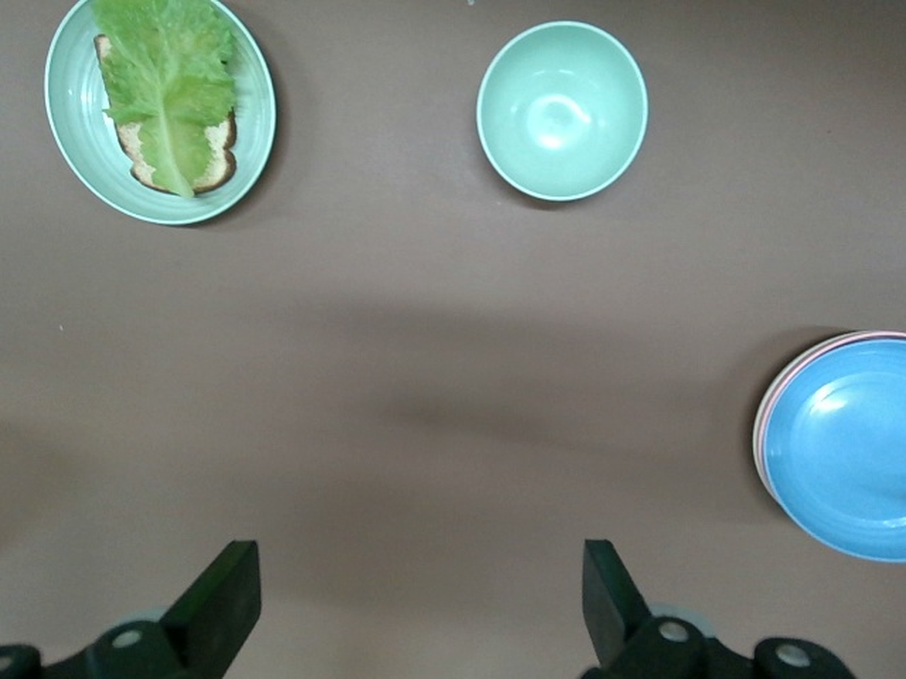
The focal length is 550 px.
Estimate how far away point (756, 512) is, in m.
0.552
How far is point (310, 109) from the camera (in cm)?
48.3
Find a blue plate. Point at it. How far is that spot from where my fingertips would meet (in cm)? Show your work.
Where the fingertips would meet: pixel (422, 552), depth ≈ 16.4 cm
Blue plate: pixel (835, 434), depth ≈ 52.3 cm
Forward = object depth - fingertip depth = 52.3 - 16.4 = 35.9 cm
Right of the fingertips ≈ 37.5 cm
Down from the fingertips ≈ 2.4 cm
Distance = √(forward² + right² + down²) = √(35.9² + 37.5² + 2.4²) = 52.0 cm
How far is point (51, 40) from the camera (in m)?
0.478
